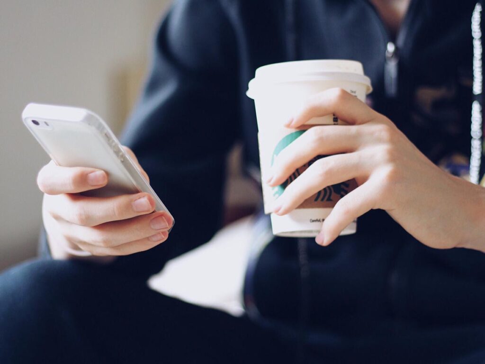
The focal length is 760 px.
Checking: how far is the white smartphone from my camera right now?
20.1 in

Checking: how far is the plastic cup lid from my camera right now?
21.1 in

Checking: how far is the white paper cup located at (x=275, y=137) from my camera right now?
21.6 in

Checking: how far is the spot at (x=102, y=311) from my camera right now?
24.3 in

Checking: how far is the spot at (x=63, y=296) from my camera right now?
23.9 in

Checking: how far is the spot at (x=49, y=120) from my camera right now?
19.8 in

